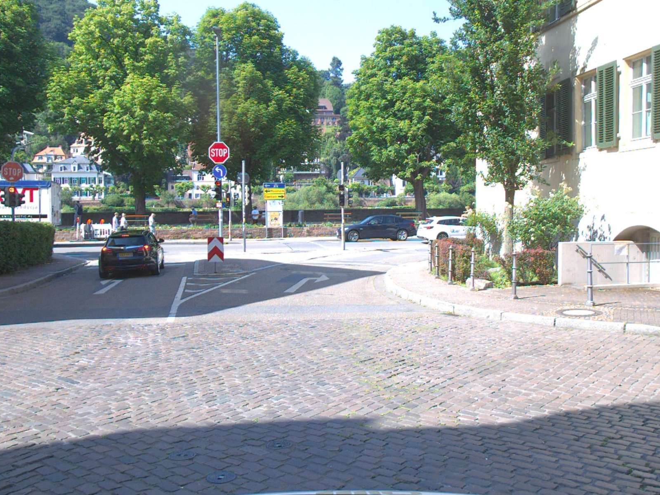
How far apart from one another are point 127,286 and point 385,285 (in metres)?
6.85

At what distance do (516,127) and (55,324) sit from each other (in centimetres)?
1128

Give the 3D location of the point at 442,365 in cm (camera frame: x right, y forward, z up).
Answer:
(126, 740, -125)

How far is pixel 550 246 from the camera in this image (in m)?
15.7

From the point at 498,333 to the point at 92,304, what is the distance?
8.49 m

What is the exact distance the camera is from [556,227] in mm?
15157

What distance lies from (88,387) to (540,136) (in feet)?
42.3

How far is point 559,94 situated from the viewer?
17536 mm

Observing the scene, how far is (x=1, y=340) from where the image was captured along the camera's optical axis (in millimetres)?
9569

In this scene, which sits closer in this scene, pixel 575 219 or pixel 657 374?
pixel 657 374

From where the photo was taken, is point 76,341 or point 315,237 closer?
point 76,341

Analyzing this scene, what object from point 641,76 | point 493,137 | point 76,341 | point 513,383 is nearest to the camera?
point 513,383

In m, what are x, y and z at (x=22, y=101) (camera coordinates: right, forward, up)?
(-21.20, 46.04, 9.63)

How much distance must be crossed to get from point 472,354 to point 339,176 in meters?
25.2

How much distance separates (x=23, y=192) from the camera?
121ft

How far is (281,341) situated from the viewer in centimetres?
904

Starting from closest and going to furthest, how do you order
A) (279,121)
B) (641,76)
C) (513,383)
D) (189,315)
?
1. (513,383)
2. (189,315)
3. (641,76)
4. (279,121)

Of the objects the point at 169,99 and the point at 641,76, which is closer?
the point at 641,76

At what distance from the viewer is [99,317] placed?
11760 mm

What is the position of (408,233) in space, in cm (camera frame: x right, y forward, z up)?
(484, 4104, 84)

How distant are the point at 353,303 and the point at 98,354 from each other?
6.00m

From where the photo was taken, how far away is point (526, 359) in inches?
301

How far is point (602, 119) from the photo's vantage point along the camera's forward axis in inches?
614
